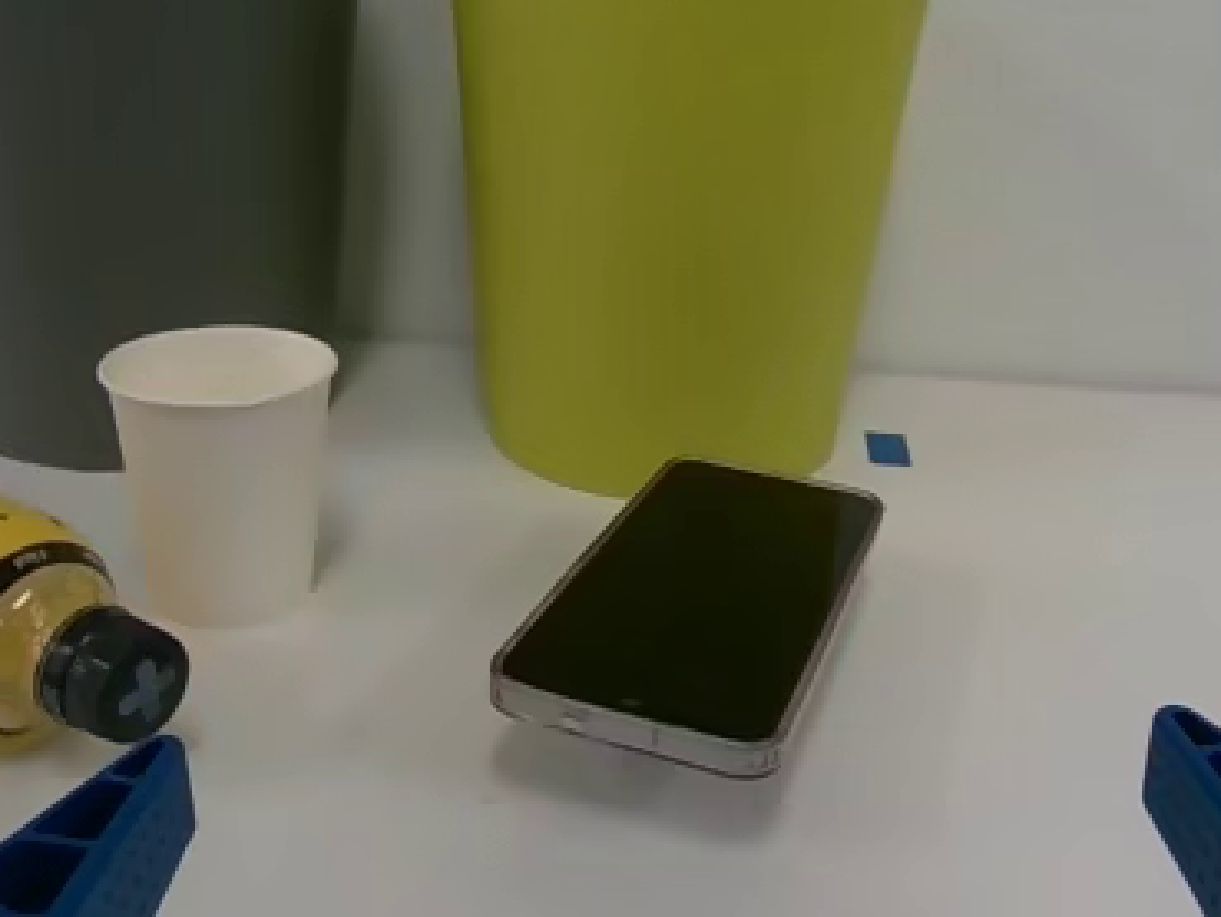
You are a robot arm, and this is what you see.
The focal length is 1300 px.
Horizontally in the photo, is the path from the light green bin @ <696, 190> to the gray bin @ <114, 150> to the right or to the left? left
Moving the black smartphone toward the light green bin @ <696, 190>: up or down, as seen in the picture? up
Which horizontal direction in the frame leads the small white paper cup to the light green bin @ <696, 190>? right
